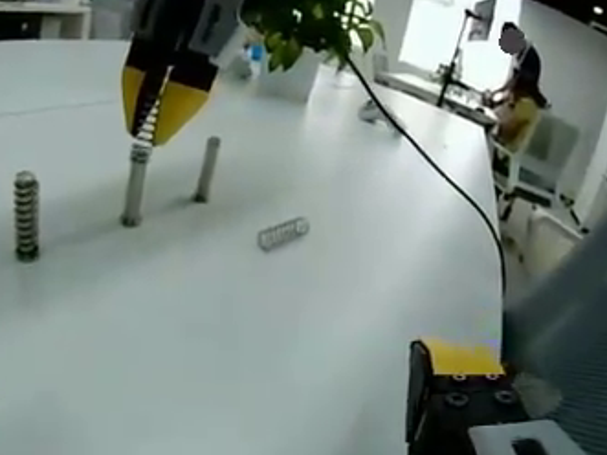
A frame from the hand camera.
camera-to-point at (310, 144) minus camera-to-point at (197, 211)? About 27.6 centimeters further away.
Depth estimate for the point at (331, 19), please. 75.5 centimeters from the camera.
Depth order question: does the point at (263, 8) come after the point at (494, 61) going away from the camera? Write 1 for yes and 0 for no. 0
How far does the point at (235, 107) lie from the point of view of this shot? Around 66.7 centimeters.
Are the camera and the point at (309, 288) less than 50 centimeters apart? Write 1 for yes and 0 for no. 1
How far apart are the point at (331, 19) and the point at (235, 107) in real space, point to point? I'd say 31.2 centimeters.
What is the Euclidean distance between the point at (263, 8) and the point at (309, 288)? About 70.1 centimeters.
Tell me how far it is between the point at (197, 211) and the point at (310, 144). They're about 31.6 centimeters apart.
